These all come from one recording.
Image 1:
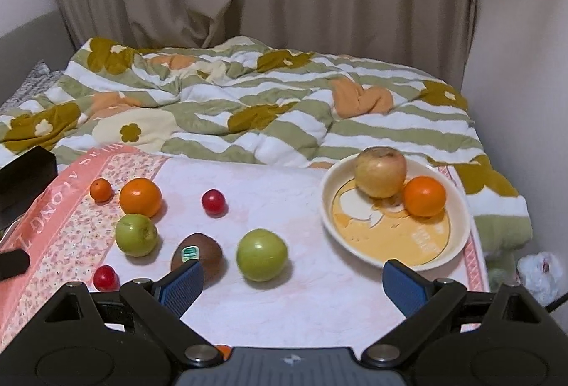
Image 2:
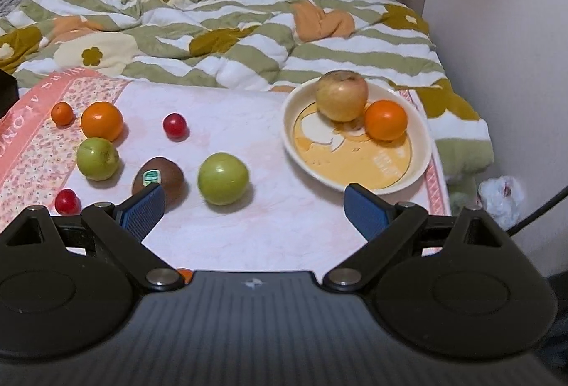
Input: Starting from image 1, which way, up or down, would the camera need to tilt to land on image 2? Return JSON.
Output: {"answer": "down"}
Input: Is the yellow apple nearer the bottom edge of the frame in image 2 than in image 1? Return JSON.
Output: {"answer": "no"}
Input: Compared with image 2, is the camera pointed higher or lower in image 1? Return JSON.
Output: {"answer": "higher"}
